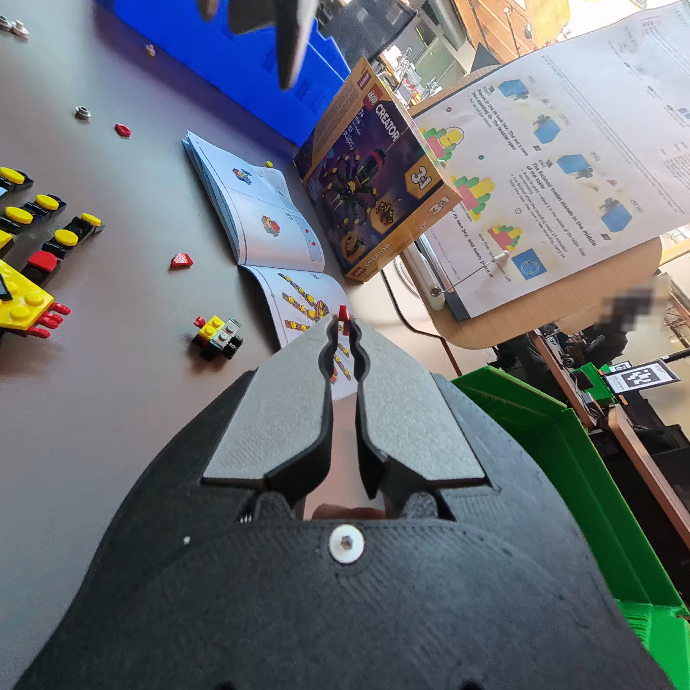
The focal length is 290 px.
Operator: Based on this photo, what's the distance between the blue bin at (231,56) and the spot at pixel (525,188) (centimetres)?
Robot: around 36.2 cm
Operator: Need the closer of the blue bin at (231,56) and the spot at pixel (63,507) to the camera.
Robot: the spot at pixel (63,507)
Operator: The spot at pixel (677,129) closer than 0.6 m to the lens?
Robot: yes
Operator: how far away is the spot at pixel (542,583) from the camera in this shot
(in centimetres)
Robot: around 4.5 cm
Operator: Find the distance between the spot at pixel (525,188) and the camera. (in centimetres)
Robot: around 33.6 cm
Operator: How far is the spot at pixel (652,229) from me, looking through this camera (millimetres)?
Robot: around 297 mm
